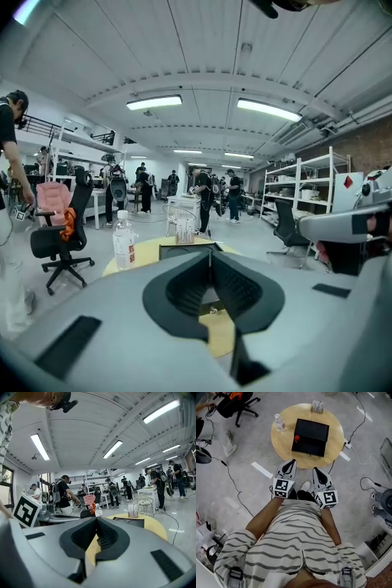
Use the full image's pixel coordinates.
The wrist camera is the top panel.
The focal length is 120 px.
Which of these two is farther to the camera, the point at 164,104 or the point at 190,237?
the point at 164,104

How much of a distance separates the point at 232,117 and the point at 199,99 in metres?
0.931

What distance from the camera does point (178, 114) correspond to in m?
2.718

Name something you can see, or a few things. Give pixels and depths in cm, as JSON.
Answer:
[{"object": "box", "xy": [188, 247], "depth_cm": 45.0}]

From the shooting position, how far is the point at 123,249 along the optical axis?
30.1 centimetres

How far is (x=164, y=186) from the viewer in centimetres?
485.6

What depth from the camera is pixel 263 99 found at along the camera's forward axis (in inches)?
63.05

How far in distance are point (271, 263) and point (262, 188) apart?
11.487ft

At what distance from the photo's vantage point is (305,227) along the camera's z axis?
90 mm

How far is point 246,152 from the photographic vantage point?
438.5 cm

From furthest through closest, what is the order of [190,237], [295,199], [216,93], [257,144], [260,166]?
1. [260,166]
2. [257,144]
3. [295,199]
4. [216,93]
5. [190,237]

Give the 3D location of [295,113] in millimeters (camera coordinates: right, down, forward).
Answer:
(1703, -1469, 1312)

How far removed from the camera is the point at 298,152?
2755 mm

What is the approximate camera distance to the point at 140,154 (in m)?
4.860

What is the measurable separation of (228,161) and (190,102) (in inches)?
115.55

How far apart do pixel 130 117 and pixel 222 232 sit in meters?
4.181

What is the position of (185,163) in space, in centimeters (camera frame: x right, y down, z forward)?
(-46.4, -141.7, 494.0)

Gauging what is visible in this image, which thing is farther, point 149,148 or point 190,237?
point 149,148
